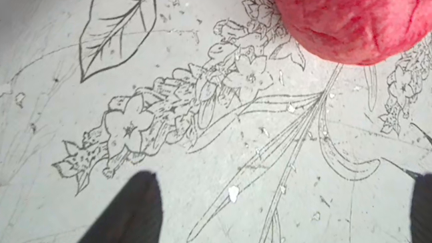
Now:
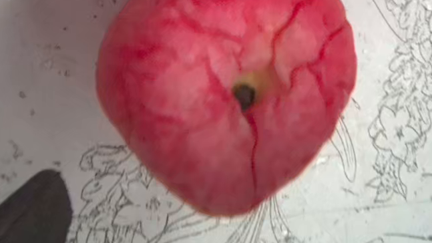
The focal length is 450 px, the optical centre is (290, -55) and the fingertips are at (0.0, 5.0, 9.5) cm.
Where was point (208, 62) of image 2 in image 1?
out of view
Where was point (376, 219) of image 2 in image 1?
[379, 145]
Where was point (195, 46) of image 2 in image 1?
out of view
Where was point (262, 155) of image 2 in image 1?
[416, 14]
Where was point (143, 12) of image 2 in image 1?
out of view
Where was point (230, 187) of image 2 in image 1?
[398, 26]
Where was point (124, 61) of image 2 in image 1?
out of view
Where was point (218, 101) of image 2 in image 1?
out of view
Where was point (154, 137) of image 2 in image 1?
out of view
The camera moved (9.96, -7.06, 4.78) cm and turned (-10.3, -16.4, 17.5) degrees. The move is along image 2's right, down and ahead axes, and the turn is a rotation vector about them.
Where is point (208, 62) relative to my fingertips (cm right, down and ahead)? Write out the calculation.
Match in image 1: out of view, so can't triangulate
Depth by eye: about 9.8 cm
Right of the camera = (x - centre x) * depth / focal length = (208 - 290) * 9.8 / 450 = -1.8 cm
Down from the camera = (y - centre y) * depth / focal length = (62 - (-55)) * 9.8 / 450 = 2.5 cm
Offset = (right, down, depth) - fingertips = (-1.8, 2.5, 9.8) - (0.0, 5.0, 9.5) = (-1.8, -2.5, 0.3) cm
Between the fingers? no
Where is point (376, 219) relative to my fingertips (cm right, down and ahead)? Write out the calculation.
Match in image 1: (379, 145)
Lens distortion: small
With the camera's turn undone = (379, 145) rotated by (10.3, 16.4, -17.5) degrees = (564, 15)
Parallax in y = 15 - 219 = -204 px
Pixels from centre = 15 - (-55) = 70 px
Depth = (focal length * move down - pixels from centre * move ahead) / parallax = (450 * (-7.06) - 70 * 4.78) / (-204) = (-3177 - 334.6) / (-204) = -3511.6 / (-204) = 17.2 cm
Right of the camera: about 3.4 cm
Down from the camera: about 9.8 cm
Offset = (right, down, depth) - fingertips = (3.4, 9.8, 17.2) - (0.0, 5.0, 9.5) = (3.4, 4.8, 7.7) cm
Between the fingers? no
